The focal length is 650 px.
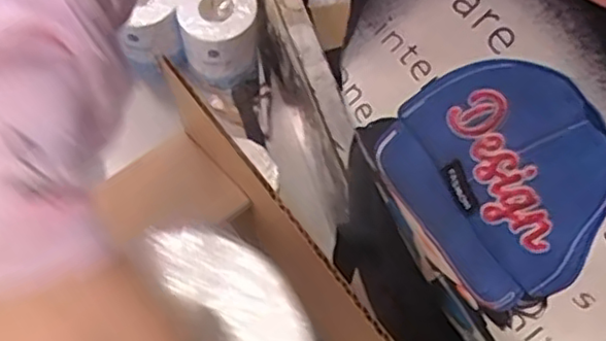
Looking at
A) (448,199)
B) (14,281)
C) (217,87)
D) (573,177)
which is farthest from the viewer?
(217,87)

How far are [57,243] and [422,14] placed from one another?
15.9 cm

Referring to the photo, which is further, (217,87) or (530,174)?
(217,87)

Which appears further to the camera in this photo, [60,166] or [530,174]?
[530,174]

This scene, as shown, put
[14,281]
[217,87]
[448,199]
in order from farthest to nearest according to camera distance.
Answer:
1. [217,87]
2. [448,199]
3. [14,281]

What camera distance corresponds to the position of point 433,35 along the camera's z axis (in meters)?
0.259

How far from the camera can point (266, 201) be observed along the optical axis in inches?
15.10

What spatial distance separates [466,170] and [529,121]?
0.028 m

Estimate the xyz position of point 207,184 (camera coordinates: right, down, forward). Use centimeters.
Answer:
(-5.6, 0.8, 37.8)

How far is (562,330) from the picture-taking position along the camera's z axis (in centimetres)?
23.4

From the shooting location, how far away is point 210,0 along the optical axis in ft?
2.632

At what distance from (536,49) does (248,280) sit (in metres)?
0.140

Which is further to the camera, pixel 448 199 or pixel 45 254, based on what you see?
pixel 448 199

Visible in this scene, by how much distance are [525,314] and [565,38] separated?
0.101m

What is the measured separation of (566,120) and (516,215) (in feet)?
0.123

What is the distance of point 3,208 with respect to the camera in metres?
0.194

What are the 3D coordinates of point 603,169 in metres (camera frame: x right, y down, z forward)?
(0.099, 0.000, 0.219)

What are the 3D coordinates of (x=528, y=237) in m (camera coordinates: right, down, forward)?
(0.076, 0.022, 0.223)

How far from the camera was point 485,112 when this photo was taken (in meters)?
0.249

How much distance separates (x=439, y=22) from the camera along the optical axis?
25.5cm

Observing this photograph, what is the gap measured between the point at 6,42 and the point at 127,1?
0.088 m

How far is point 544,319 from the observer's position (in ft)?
0.781

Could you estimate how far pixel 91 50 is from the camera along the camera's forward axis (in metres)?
0.230
